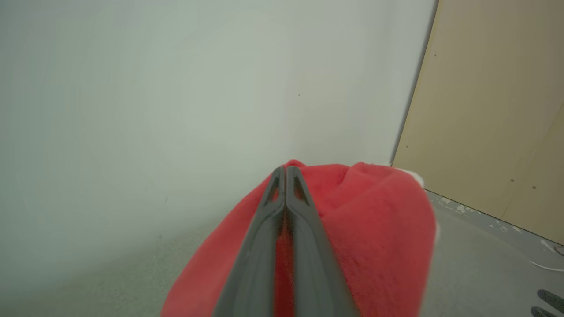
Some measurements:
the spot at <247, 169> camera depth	594 millimetres
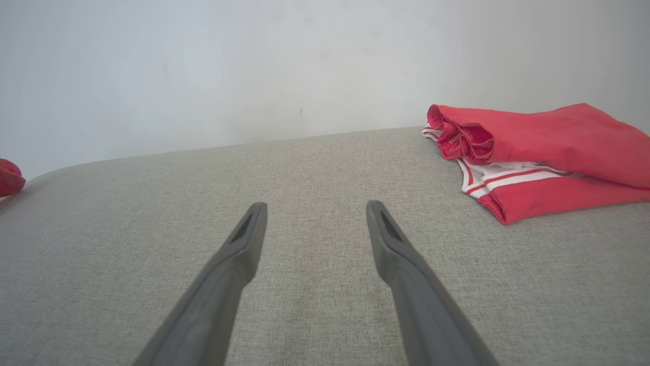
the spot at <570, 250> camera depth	164 millimetres
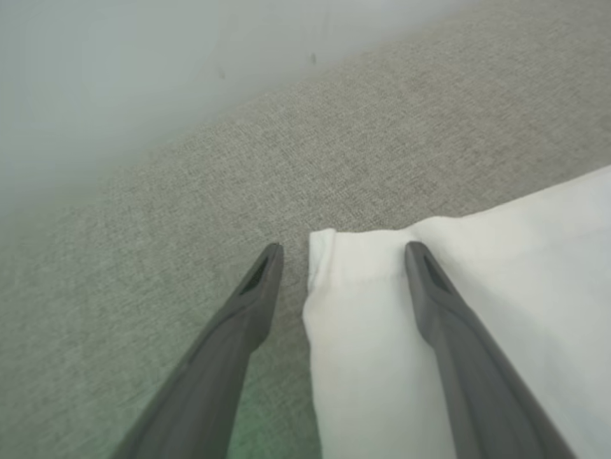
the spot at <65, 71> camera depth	217 millimetres
